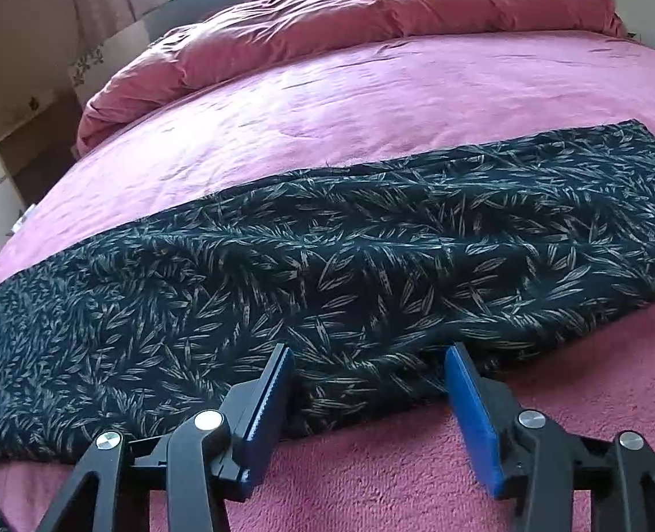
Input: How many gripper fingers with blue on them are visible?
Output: Two
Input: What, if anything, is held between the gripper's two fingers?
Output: Nothing is held between the gripper's fingers.
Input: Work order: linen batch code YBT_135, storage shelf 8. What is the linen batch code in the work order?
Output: YBT_135
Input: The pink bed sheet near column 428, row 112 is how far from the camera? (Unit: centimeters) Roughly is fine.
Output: 27cm
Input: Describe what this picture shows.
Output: A dark cloth with a pale leaf pattern lies across a bed with pink bedding, with two gripper fingers in front of it.
